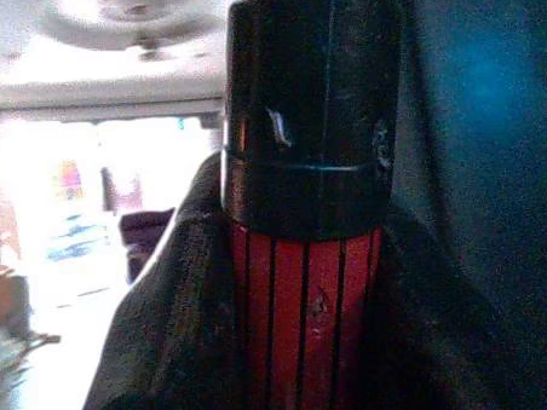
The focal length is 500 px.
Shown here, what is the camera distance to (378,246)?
6.9 cm

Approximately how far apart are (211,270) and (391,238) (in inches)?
1.04

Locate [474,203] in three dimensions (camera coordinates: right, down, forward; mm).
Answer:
(231, -2, 574)

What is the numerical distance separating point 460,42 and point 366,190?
56.1cm

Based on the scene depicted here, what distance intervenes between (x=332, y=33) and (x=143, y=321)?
4.2 centimetres

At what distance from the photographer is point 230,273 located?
0.216 feet

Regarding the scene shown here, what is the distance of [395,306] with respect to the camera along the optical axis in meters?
0.065

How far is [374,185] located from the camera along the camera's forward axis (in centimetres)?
6.5

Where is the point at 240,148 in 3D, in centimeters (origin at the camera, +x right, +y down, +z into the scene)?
(-0.4, -0.7, 6.4)

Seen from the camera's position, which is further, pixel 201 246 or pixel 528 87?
pixel 528 87

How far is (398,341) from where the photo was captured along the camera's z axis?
63 mm

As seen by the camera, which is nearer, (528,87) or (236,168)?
(236,168)

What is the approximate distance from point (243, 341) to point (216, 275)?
0.012m

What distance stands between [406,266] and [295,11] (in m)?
0.036

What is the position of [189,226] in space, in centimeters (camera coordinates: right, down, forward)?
(-1.2, 0.3, 6.8)

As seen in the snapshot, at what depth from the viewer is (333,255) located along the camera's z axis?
0.065 meters

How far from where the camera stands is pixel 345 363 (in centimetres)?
7.1

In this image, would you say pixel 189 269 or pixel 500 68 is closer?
pixel 189 269

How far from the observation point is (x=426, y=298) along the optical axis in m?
0.063

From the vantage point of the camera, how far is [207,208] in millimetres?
72

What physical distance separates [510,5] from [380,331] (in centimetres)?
58.5
